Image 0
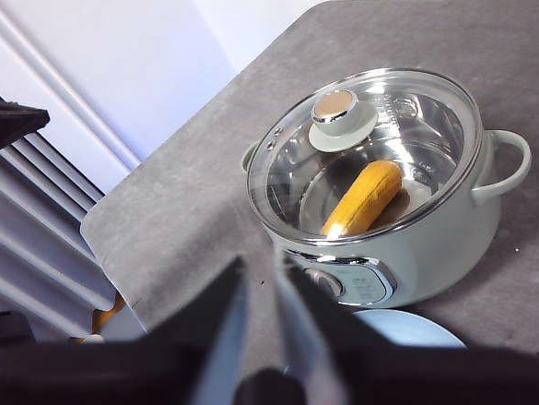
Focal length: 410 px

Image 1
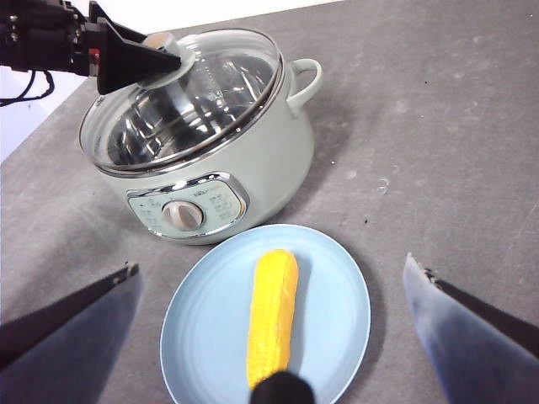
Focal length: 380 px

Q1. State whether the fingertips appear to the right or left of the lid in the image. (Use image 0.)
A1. Left.

